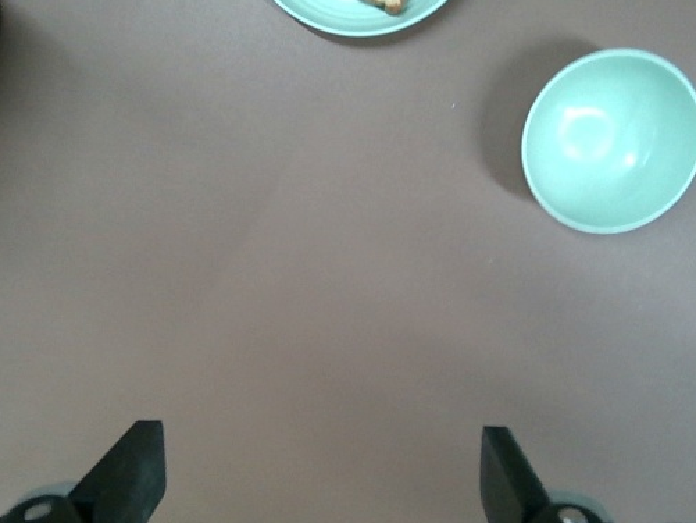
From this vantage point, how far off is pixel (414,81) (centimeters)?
44.7 cm
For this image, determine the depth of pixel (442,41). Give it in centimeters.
43.7 cm
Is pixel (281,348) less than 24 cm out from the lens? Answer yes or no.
no
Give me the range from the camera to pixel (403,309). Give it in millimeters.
500 mm
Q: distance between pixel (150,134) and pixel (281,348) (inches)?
9.0 in
